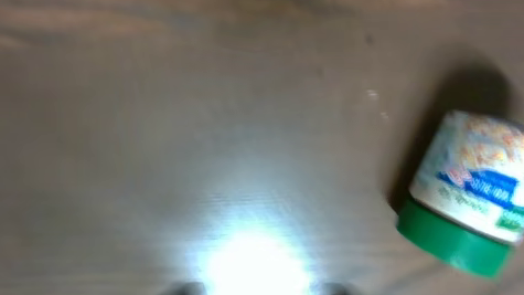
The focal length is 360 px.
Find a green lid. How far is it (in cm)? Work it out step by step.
Position in the image: (466, 249)
Opposite edges: (442, 260), (459, 225)
Size in the image = sqrt((459 - 442)^2 + (260 - 225)^2) = 39 px
Actual size: about 2.2 cm
Depth = focal length * actual size / size in the image = 360 * 2.2 / 39 = 20.3 cm
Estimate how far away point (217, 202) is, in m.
0.251
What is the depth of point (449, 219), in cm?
20.4
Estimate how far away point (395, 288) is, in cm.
27.7
